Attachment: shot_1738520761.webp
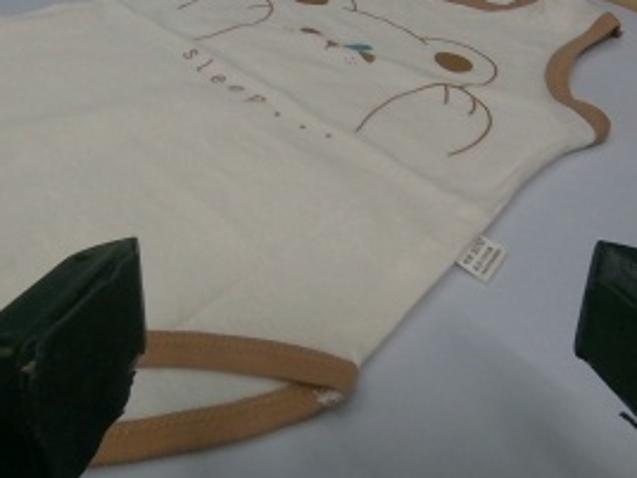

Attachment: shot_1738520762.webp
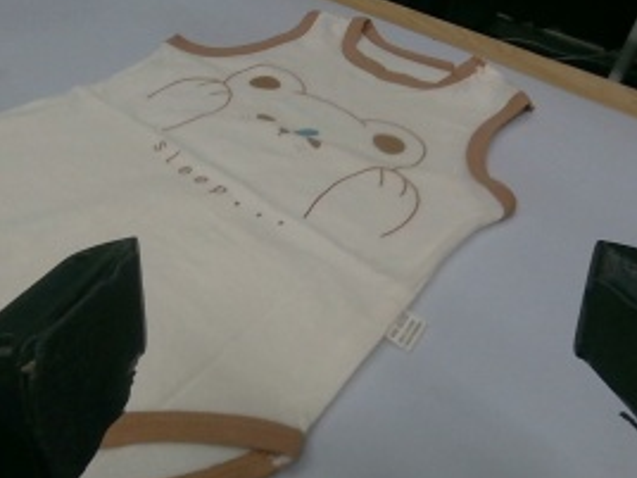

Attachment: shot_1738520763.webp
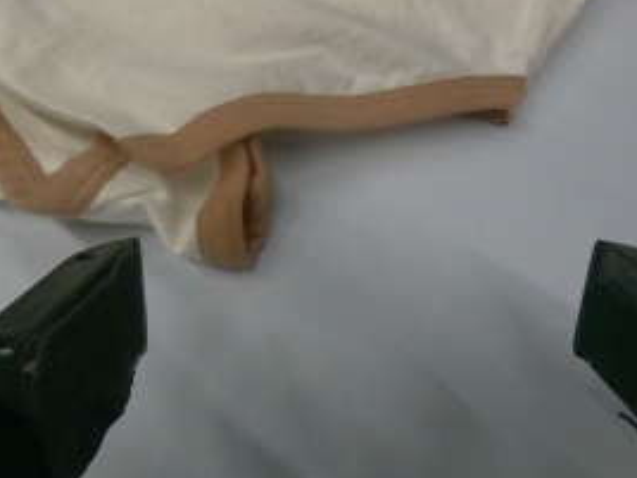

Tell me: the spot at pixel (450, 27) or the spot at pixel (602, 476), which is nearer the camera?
The spot at pixel (602, 476)
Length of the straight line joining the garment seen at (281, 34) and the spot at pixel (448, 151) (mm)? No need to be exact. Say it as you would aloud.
Sixty-three millimetres
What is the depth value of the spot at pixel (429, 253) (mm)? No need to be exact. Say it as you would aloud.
One hundred forty-four millimetres
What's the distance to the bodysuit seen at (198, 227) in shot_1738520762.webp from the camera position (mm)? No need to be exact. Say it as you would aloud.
Two hundred sixty-seven millimetres
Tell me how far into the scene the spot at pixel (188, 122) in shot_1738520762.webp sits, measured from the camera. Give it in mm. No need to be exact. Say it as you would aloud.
Three hundred thirty-eight millimetres
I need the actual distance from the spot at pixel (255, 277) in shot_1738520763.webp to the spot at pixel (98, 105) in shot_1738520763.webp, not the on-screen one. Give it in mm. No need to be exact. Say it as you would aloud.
Sixty-three millimetres
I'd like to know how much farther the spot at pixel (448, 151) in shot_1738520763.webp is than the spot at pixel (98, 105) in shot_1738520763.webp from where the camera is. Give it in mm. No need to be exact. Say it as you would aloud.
Twenty-seven millimetres
